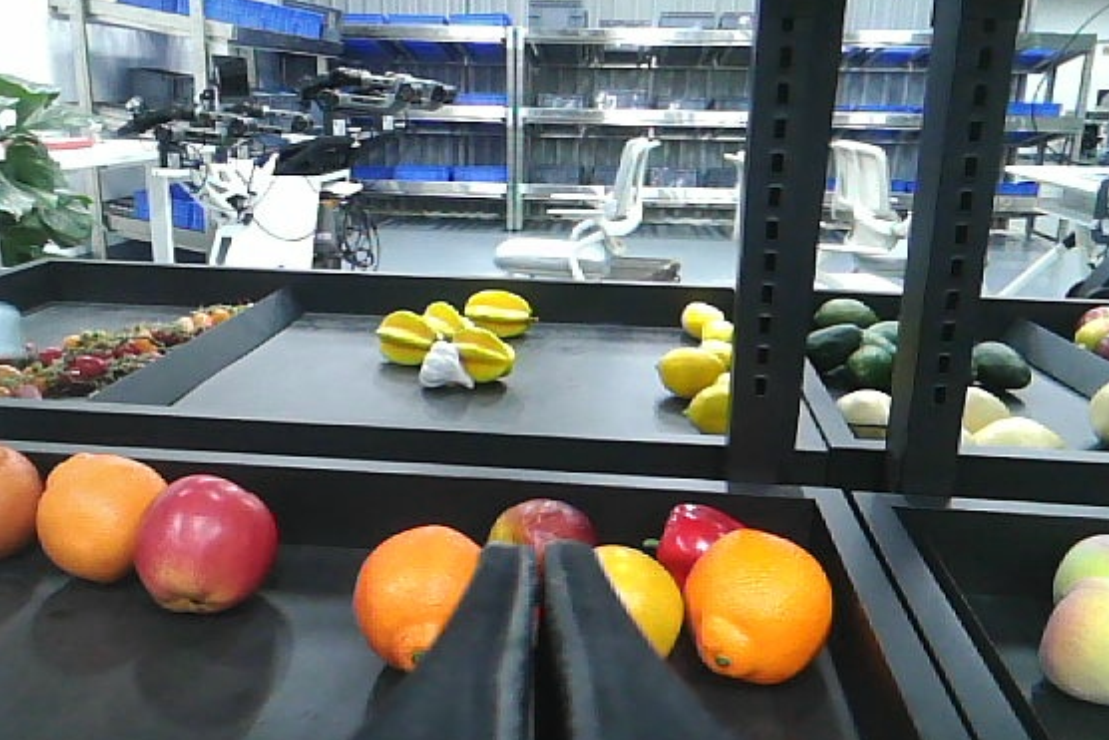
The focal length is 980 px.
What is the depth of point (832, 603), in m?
0.633
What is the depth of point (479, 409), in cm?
114.8
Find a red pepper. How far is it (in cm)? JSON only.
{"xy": [693, 525], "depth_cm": 71.0}
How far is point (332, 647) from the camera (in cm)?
66.9
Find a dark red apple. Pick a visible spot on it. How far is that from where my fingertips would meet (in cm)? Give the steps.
Where the fingertips would meet: pixel (536, 614), depth ≈ 12.0 cm
Dark red apple: pixel (206, 535), depth ≈ 67.5 cm
Ahead = object depth - fingertip depth = 67.5 - 12.0 = 55.5 cm
Right of the fingertips ≈ -22.4 cm
Down from the fingertips ≈ 8.4 cm
Straight-line distance = sqrt(ahead^2 + right^2 + down^2) = sqrt(55.5^2 + (-22.4)^2 + 8.4^2) = 60.4 cm
